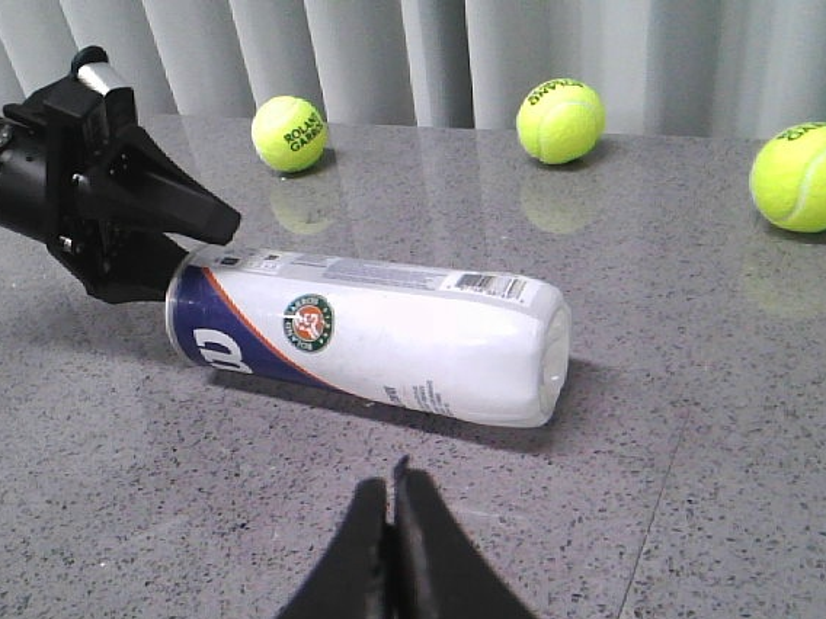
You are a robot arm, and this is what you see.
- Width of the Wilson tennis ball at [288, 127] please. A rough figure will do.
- The real width of the Wilson tennis ball at [288, 127] is roughly 7 centimetres.
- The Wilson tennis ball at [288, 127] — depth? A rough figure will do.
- The depth of the Wilson tennis ball at [288, 127] is 64 centimetres.
